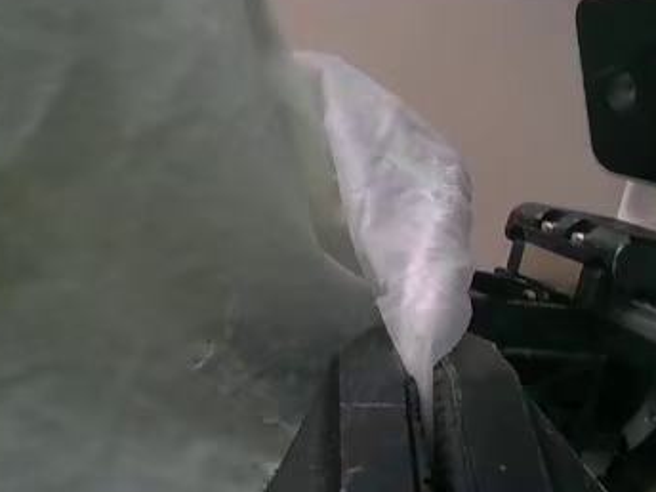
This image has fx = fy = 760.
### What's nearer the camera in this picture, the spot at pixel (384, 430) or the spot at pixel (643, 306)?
the spot at pixel (384, 430)

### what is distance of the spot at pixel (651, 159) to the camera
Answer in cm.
14.1 cm

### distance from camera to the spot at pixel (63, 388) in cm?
8.4 cm

